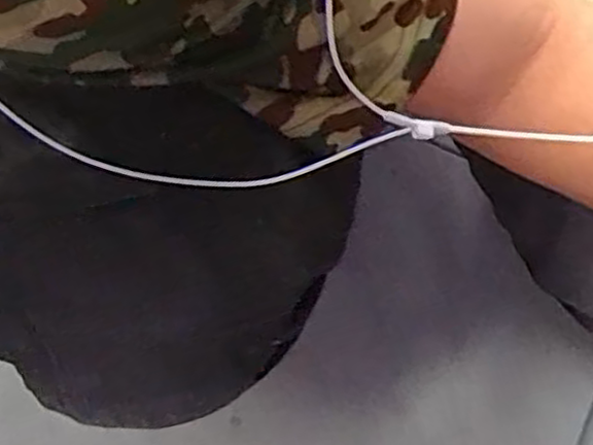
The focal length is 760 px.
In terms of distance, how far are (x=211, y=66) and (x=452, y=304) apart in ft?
1.364

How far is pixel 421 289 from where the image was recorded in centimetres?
63.7

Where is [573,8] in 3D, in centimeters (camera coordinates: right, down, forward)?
(12.0, -9.3, 34.4)

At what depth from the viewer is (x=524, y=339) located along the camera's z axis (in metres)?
0.630

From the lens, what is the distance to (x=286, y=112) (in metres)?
0.285

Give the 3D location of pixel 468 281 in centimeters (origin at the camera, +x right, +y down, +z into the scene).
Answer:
(14.0, 4.8, 64.6)

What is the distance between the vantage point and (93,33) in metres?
0.239

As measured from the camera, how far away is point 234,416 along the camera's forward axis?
0.590 metres

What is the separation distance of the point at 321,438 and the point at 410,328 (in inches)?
4.46

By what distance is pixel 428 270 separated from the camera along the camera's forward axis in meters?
0.645

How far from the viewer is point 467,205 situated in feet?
2.209

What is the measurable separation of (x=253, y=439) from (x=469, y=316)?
199 mm

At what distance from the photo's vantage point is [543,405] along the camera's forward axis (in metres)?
0.609

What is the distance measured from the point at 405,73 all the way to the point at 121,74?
0.106 meters

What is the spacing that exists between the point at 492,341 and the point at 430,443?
0.321 ft

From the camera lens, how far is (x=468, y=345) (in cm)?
62.5

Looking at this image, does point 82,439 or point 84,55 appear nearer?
point 84,55

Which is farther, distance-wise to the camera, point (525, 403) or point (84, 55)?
point (525, 403)

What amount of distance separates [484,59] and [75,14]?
0.170 meters

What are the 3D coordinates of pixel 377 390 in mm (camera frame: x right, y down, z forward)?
(61, 129, 598)
